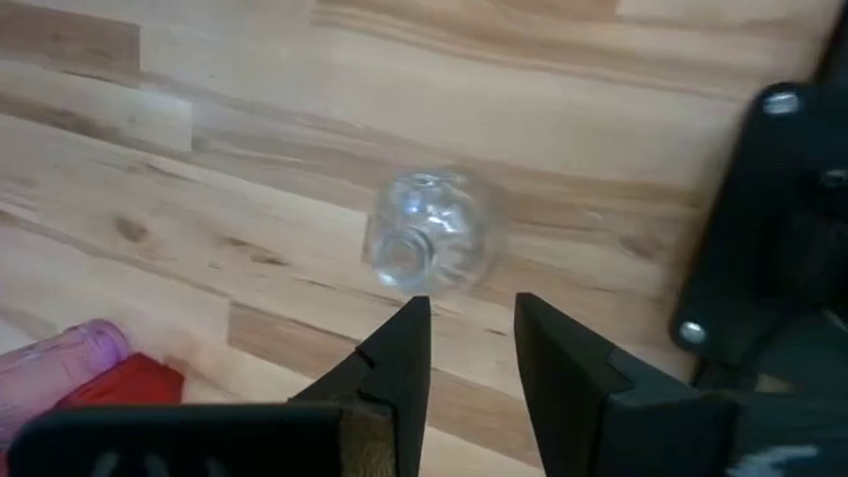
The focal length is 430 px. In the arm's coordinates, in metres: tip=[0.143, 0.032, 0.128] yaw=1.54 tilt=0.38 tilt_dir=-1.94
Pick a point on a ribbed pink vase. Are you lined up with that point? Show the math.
Ribbed pink vase: at (51, 366)
Going straight down, the gripper lands at: (543, 216)
Error right in the image ≈ -0.346 m
Error up in the image ≈ -0.125 m
Image right, in the arm's axes = (cos(yaw), sin(yaw)) = (cos(1.54), sin(1.54)) = (0.031, 1.000)
Image up, in the arm's axes = (-sin(yaw), cos(yaw)) = (-1.000, 0.031)
Move = error right × image right + error up × image up = -0.346 × (0.031, 1.000) + (-0.125) × (-1.000, 0.031) = (0.114, -0.350) m
Target = tip + move = (0.143, 0.032) + (0.114, -0.350) = (0.257, -0.318) m
Distance to move = √(0.114² + (-0.350)²) = 0.368 m
Lined up (within 0.02 m)? 0.368 ≥ 0.02, so no
